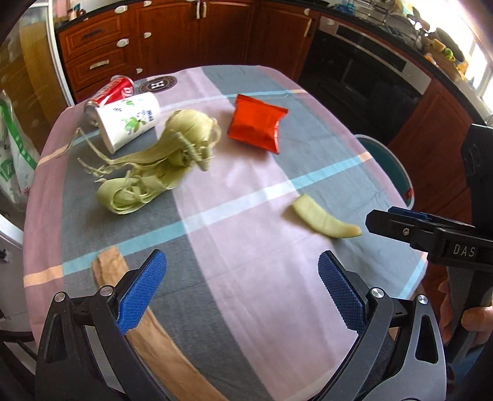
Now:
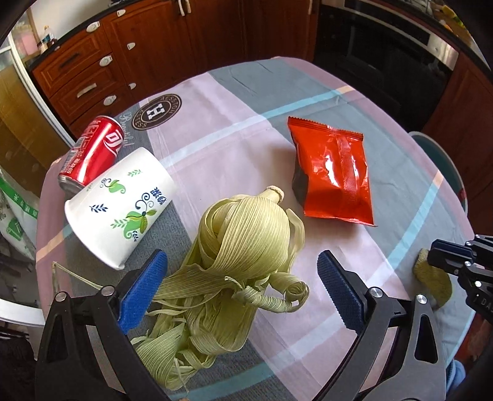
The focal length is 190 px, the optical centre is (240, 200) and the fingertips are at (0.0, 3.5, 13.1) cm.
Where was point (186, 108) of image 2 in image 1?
[178, 86]
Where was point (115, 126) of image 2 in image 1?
[131, 84]
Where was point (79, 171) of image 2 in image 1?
[102, 101]
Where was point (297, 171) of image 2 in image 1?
[232, 120]
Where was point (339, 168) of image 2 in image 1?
[257, 118]
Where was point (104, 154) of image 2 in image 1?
[120, 98]
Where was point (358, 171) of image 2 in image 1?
[270, 121]
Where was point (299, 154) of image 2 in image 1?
[234, 110]
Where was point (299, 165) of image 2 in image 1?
[233, 116]
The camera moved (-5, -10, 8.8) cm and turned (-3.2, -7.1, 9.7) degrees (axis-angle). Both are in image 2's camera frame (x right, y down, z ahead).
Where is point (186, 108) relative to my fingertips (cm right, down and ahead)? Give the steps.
Match in image 1: (178, 86)
Lens distortion: too large to triangulate
Depth ~ 23.2 cm
Right of the camera ~ -7.4 cm
Down from the camera ~ -12.7 cm
From the fingertips = (right, down, depth) - fingertips = (-7.4, -12.7, 23.2) - (0.0, 3.5, 13.1) = (-7.4, -16.2, 10.1) cm
If I closed now, would that point be between the fingertips? no
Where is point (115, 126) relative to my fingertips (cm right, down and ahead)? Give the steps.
Match in image 1: (131, 84)
Lens distortion: too large to triangulate
Depth ~ 17.8 cm
Right of the camera ~ -15.0 cm
Down from the camera ~ -8.9 cm
From the fingertips = (right, down, depth) - fingertips = (-15.0, -8.9, 17.8) - (0.0, 3.5, 13.1) = (-15.0, -12.4, 4.7) cm
If I closed now, would that point be between the fingertips? no
